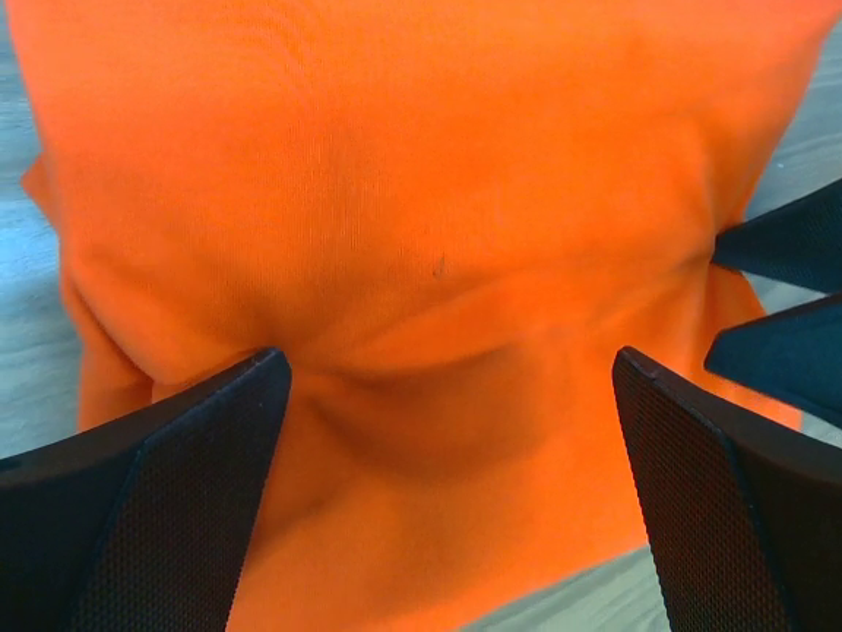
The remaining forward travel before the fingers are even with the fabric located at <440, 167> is 0.047 metres.
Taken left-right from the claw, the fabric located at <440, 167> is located 0.002 metres left.
